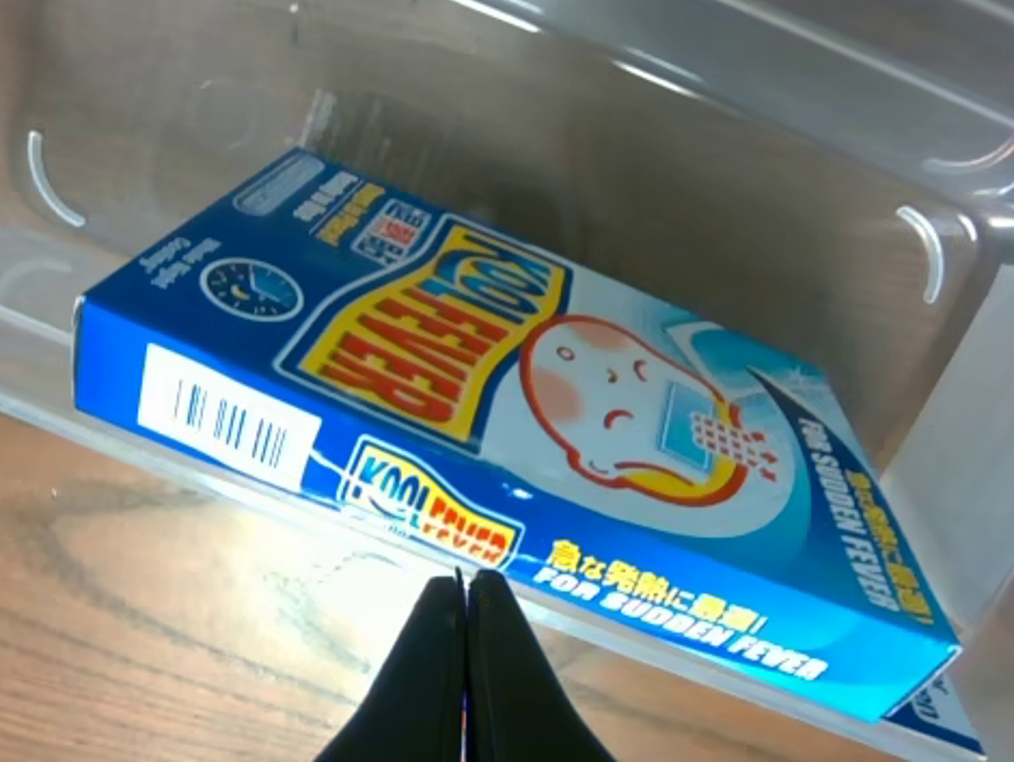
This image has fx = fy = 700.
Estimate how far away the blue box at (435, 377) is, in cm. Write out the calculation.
Physical size ≈ 16.9 cm
Edges: (136, 259), (920, 570)
Size in pixels = √((920 - 136)² + (570 - 259)²) = 843 px
Distance from the camera = focal length × physical size / size in pixels = 700 × 16.9 / 843 = 14.0 cm
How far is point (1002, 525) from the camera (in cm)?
17.2
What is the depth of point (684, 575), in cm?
12.8
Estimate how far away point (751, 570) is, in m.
0.127
